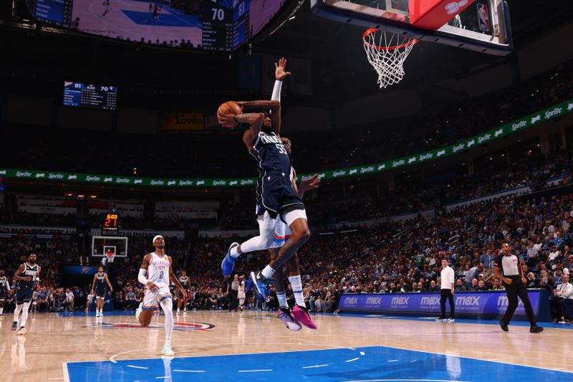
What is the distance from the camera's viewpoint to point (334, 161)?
3662 cm

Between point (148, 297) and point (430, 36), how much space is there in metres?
6.39

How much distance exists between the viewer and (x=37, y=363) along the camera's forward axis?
21.5 ft

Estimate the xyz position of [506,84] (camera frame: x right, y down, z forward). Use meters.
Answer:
(14.29, -6.88, 31.38)

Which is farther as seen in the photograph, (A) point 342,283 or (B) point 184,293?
(A) point 342,283

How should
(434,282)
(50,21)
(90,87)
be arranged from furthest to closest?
1. (90,87)
2. (50,21)
3. (434,282)

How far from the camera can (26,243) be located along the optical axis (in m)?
32.1

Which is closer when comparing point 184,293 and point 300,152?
point 184,293

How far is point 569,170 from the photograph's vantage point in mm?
21016

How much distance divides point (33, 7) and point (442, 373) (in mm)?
20996

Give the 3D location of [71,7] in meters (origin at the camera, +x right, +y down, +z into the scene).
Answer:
(-9.17, -7.81, 20.59)

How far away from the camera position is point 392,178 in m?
36.7

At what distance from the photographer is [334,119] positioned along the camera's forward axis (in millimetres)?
41000

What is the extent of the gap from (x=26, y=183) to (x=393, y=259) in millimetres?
26516

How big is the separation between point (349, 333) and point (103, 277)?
1080cm

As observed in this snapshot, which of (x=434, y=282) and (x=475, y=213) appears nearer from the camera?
(x=434, y=282)

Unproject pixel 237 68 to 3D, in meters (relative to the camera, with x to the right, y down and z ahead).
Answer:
(-3.52, -8.80, 34.72)

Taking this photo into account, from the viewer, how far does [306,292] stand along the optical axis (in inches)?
898

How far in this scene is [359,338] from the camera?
9.60 meters

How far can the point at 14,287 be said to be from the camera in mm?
24719

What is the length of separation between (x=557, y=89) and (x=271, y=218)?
79.1 ft

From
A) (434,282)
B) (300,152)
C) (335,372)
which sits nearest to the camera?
(335,372)

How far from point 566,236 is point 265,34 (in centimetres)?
1428
